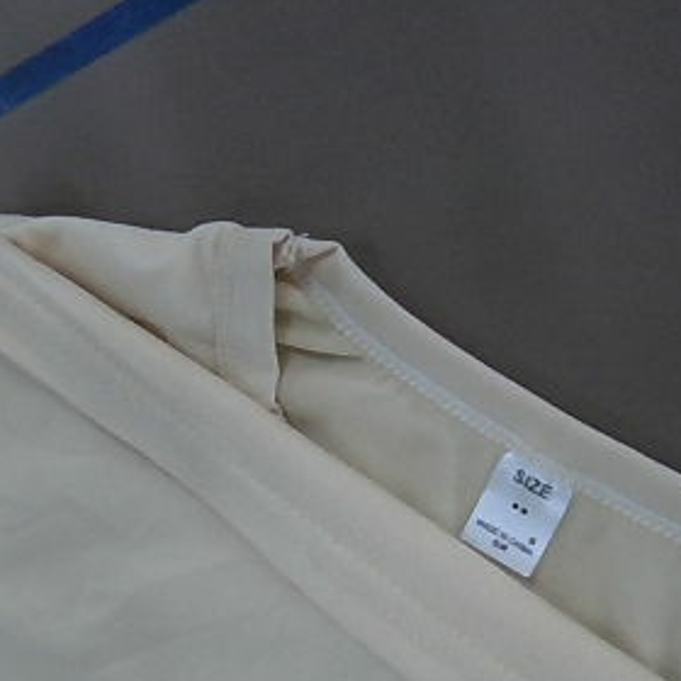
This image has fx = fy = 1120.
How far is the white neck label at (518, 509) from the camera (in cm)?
28.5
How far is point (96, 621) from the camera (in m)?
0.324
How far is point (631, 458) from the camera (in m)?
0.269
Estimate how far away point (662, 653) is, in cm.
27.6
